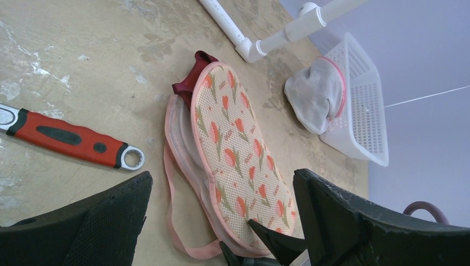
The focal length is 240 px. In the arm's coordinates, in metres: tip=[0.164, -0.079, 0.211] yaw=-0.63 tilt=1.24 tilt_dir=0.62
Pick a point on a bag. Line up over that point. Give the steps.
Bag: pixel (216, 148)
Going straight down, the gripper lands at: (120, 189)
Offset right in the image ≈ 0.100 m
Offset up in the image ≈ 0.058 m
Image right, in the arm's axes = (cos(yaw), sin(yaw)) = (cos(-0.63), sin(-0.63)) = (0.808, -0.589)
Image up, in the arm's axes = (-sin(yaw), cos(yaw)) = (0.589, 0.808)
Move = offset right * image right + offset up * image up = 0.100 * (0.808, -0.589) + 0.058 * (0.589, 0.808) = (0.115, -0.012) m
Goal = tip + move = (0.164, -0.079) + (0.115, -0.012) = (0.279, -0.091) m
Length of the move = sqrt(0.115^2 + (-0.012)^2) = 0.116 m
Lined up already (within 0.02 m)? 0.116 >= 0.02, so no
